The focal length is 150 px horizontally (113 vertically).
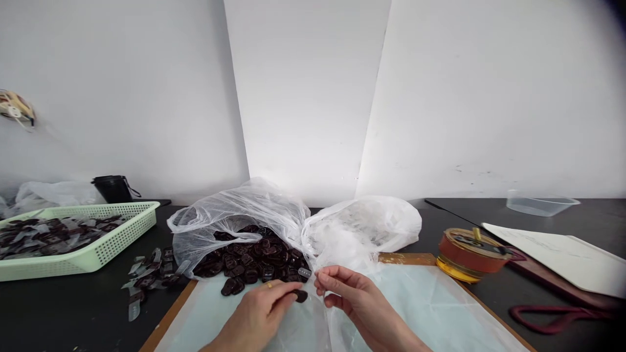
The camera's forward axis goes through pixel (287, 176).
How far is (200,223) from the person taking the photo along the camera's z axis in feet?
1.377

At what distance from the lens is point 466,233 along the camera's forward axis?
1.113ft

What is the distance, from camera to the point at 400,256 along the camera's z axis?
0.393 m

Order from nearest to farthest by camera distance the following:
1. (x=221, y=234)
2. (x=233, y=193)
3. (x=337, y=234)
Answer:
1. (x=337, y=234)
2. (x=221, y=234)
3. (x=233, y=193)

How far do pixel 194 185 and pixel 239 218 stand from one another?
0.395 meters

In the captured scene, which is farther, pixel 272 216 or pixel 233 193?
pixel 233 193

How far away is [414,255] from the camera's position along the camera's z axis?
0.399 m

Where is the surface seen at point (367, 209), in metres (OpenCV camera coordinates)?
(0.251, 0.137, 0.487)

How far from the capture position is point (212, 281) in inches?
13.22

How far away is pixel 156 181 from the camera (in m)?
0.741

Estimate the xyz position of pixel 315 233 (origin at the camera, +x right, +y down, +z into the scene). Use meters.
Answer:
(0.071, 0.193, 0.395)

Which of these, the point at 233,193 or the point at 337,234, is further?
the point at 233,193

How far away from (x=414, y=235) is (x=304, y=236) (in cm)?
27.0

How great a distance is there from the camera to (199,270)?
13.59 inches

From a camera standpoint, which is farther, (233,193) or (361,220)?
(233,193)

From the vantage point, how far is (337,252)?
353 mm

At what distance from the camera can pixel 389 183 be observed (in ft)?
2.324

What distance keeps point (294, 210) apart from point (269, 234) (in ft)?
0.387

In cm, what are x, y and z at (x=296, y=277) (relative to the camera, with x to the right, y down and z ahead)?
(1.9, 28.1, 32.3)

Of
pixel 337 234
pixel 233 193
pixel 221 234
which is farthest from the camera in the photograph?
pixel 233 193

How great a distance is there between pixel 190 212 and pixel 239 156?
31.4 cm

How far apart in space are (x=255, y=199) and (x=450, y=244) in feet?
1.573

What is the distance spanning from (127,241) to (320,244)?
1.758 ft
